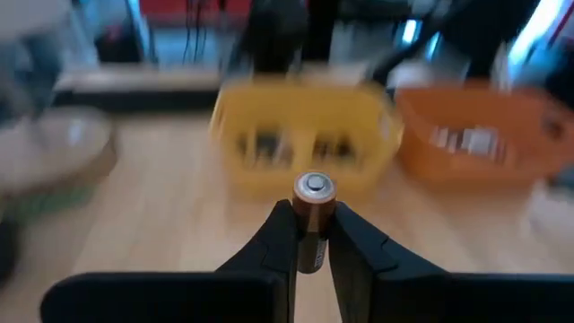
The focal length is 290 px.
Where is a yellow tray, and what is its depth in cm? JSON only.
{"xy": [305, 143], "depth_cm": 40.2}
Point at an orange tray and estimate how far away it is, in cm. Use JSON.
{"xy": [485, 135], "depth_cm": 41.7}
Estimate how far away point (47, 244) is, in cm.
27.3
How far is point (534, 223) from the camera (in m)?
0.318
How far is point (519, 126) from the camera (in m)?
0.415
